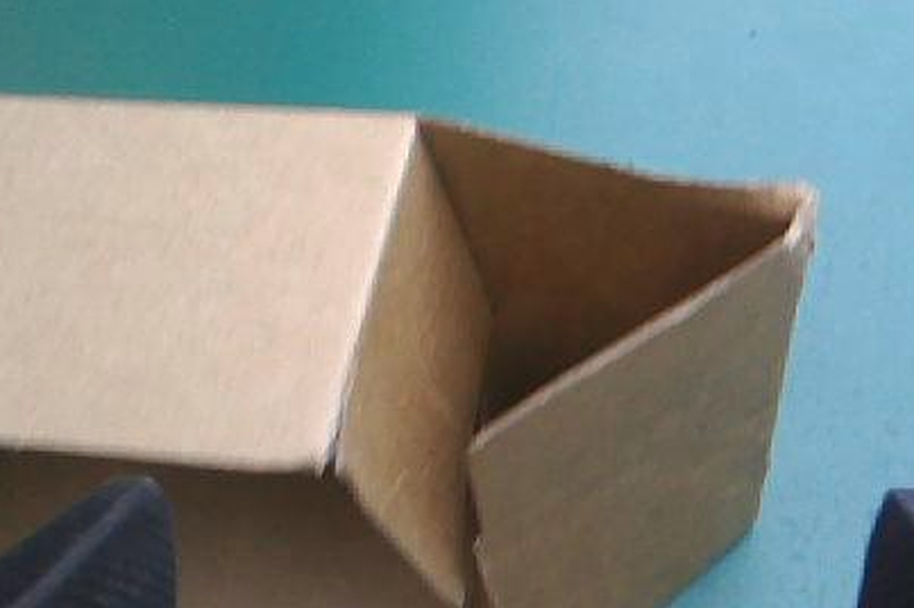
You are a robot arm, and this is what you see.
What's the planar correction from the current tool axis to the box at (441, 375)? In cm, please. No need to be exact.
Left by 2 cm / down by 8 cm.
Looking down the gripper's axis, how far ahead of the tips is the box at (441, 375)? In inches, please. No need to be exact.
Approx. 8 in.
